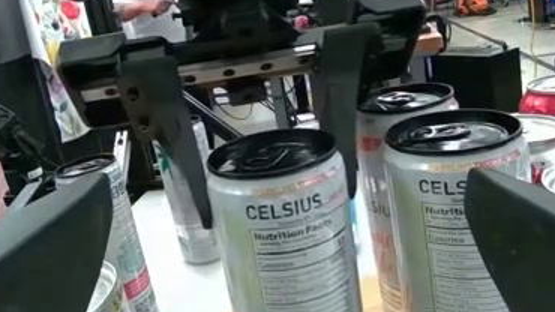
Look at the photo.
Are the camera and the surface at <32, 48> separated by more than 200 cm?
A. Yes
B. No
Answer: B
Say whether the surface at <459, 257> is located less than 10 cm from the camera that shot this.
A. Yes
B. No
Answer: B
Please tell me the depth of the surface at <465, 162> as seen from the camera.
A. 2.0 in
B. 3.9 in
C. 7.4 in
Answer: C
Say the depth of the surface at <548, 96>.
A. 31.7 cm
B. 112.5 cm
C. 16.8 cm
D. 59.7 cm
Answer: A
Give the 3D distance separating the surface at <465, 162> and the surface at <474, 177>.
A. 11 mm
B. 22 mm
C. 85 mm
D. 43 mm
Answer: C
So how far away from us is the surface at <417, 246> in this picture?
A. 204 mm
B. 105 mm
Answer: A
